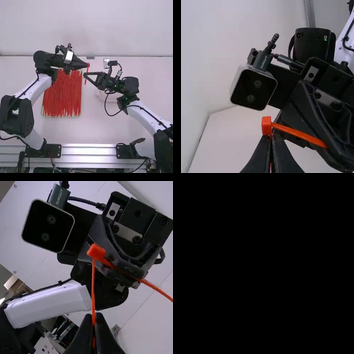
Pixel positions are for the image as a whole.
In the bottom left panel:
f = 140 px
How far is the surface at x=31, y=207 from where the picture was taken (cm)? Looks like 12.7 centimeters.
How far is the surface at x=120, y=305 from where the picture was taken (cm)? Looks like 79.8 centimeters.
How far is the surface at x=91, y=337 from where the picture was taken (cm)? Looks like 6.4 centimeters.
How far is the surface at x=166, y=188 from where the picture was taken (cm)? Looks like 58.8 centimeters.
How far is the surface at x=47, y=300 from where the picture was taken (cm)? Looks like 27.0 centimeters.
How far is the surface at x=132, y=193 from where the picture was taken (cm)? Looks like 75.3 centimeters.
